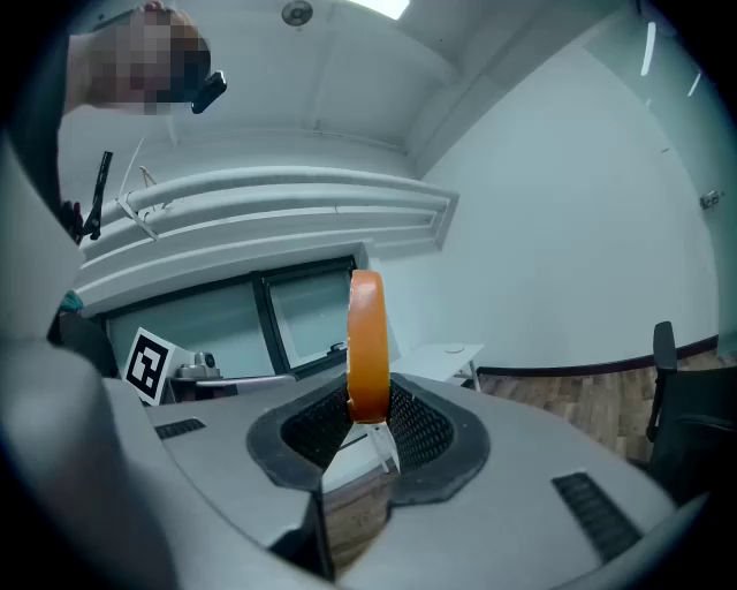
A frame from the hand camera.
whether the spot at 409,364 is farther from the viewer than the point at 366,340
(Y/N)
Y
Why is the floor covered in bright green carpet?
It isn't green carpet; the floor has a brown wood-look surface.
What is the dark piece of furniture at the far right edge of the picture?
A black chair with an armrest
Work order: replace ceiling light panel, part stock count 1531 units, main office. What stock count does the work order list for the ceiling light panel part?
The work order lists a stock count of 1531 units.
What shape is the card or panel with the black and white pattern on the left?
It looks like a four-sided square, tilted at an angle.
